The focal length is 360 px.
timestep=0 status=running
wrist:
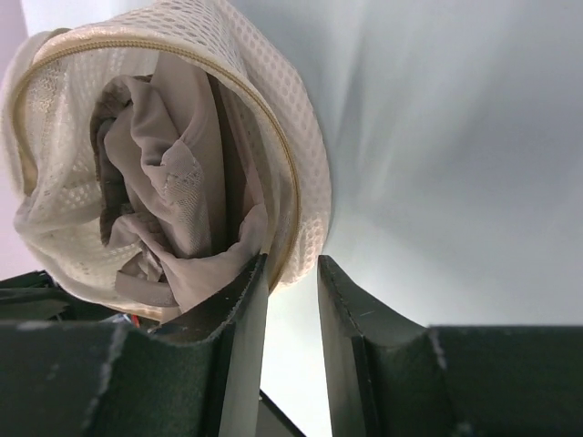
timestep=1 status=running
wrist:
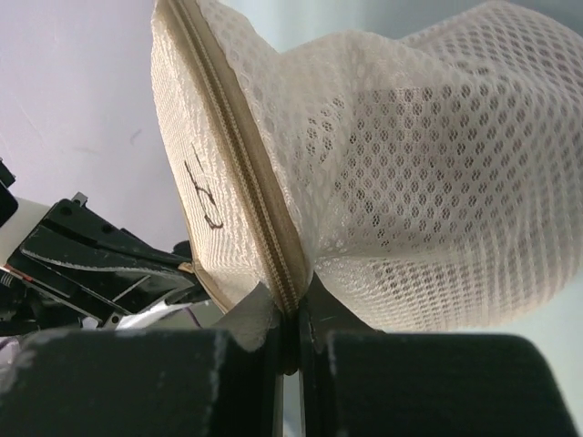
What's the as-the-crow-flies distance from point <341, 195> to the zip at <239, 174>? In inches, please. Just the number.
2.0

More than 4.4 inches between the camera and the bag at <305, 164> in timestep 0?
yes

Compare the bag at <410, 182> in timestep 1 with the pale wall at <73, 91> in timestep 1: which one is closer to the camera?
bag

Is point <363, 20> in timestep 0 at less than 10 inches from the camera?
yes

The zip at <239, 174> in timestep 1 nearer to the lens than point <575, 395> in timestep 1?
yes

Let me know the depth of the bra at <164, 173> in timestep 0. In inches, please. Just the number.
5.3

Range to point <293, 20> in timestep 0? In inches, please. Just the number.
6.7

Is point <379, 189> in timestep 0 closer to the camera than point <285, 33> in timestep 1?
yes

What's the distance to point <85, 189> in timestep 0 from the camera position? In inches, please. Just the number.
6.8

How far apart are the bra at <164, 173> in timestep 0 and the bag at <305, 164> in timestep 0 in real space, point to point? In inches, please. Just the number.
2.4

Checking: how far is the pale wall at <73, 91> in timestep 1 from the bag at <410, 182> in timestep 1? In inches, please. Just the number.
27.3

